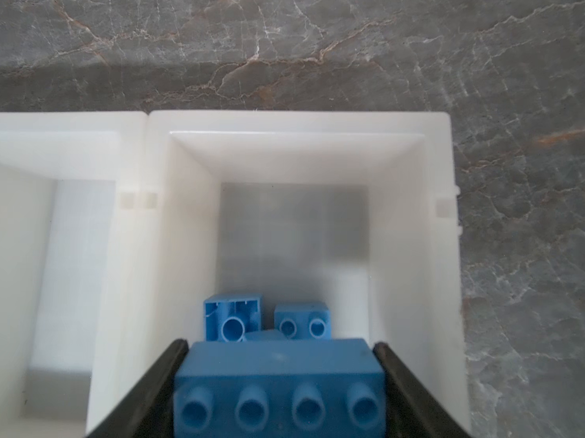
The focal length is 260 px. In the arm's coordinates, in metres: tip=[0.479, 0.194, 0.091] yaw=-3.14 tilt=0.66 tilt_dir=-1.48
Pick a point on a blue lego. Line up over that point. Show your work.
Blue lego: at (278, 387)
Going straight down, the gripper lands at: (278, 353)
Error right in the image ~ 0.002 m
Error up in the image ~ 0.001 m
Image right, in the arm's axes = (cos(yaw), sin(yaw)) = (cos(-3.14), sin(-3.14)) = (-1.000, -0.002)
Image up, in the arm's axes = (-sin(yaw), cos(yaw)) = (0.002, -1.000)
Move = error right * image right + error up * image up = 0.002 * (-1.000, -0.002) + 0.001 * (0.002, -1.000) = (-0.002, -0.001) m
Goal = tip + move = (0.479, 0.194) + (-0.002, -0.001) = (0.477, 0.193) m
Length of the move = sqrt((-0.002)**2 + (-0.001)**2) = 0.002 m
Lined up before moving (within 0.02 m)? 0.002 < 0.02, so yes
